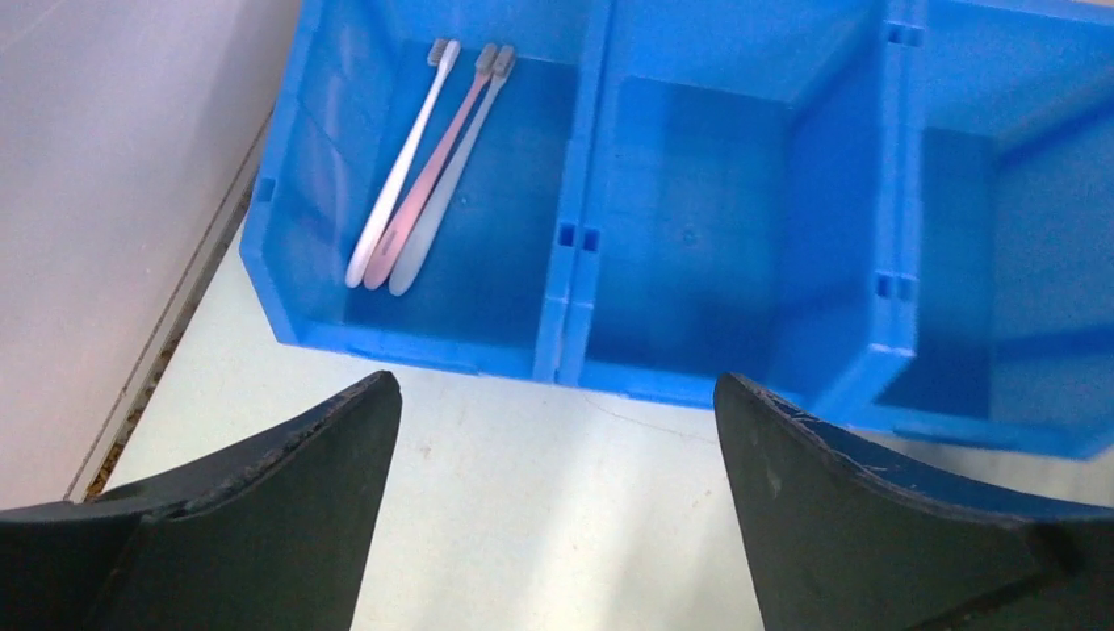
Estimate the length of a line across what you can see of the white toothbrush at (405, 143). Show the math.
True span ~ 18.1 cm
Edge pixels: (346, 284), (449, 40)
Span in the image = sqrt((449 - 346)**2 + (284 - 40)**2) = 265 px
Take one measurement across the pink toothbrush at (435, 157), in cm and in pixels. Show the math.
True span ~ 18.2 cm
Edge pixels: (368, 288), (493, 45)
Span in the image = sqrt((493 - 368)**2 + (288 - 45)**2) = 273 px
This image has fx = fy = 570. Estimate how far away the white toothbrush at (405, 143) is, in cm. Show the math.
Depth = focal length * true span / span in the image = 570 * 18.1 / 265 = 38.9 cm
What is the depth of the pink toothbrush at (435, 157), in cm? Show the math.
Depth = focal length * true span / span in the image = 570 * 18.2 / 273 = 38.0 cm
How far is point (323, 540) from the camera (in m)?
0.102
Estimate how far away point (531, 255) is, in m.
0.373
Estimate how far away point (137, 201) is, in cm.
34.5
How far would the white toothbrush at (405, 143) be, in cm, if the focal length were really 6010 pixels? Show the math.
Depth = focal length * true span / span in the image = 6010 * 18.1 / 265 = 410.5 cm
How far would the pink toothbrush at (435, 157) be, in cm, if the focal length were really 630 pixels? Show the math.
Depth = focal length * true span / span in the image = 630 * 18.2 / 273 = 42.0 cm
